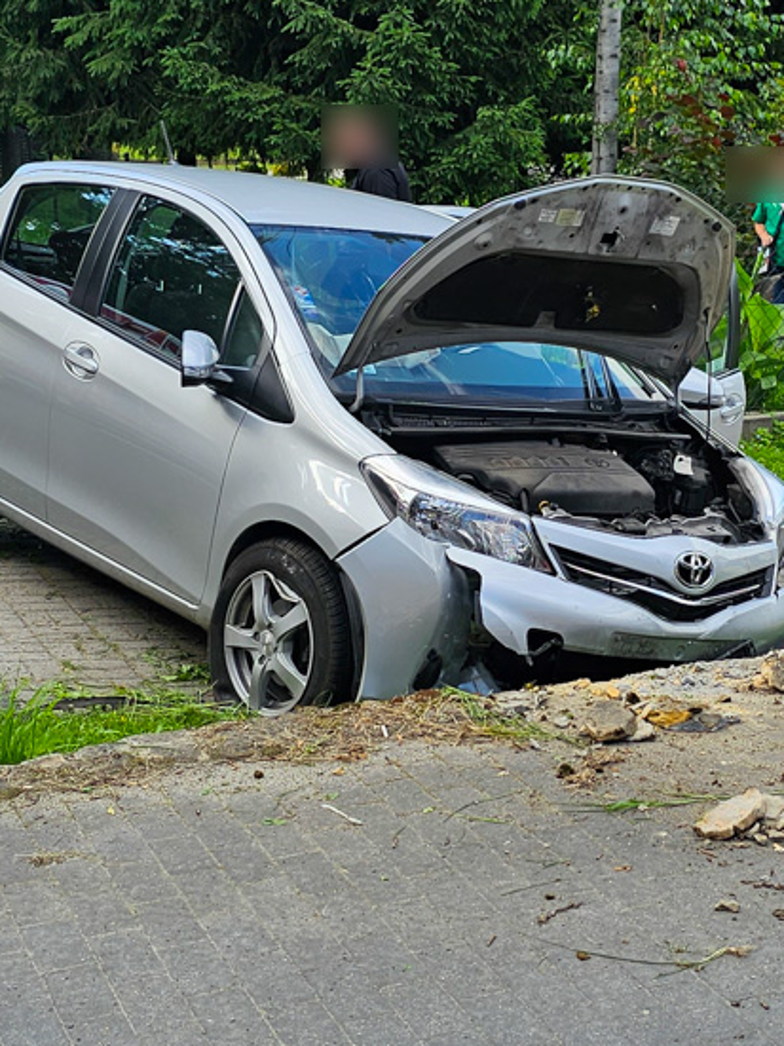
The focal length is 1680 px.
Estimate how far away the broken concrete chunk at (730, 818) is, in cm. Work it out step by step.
Endpoints: (696, 832), (765, 798)
True size ~ 19.4 cm
Apparent size = sqrt((765 - 696)**2 + (832 - 798)**2) = 77 px
Depth = focal length * true size / apparent size = 1680 * 19.4 / 77 = 423.3 cm
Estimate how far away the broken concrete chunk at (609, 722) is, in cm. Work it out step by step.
Endpoints: (581, 722), (637, 722)
True size ~ 16.2 cm
Apparent size = 637 - 581 = 56 px
Depth = focal length * true size / apparent size = 1680 * 16.2 / 56 = 486.0 cm
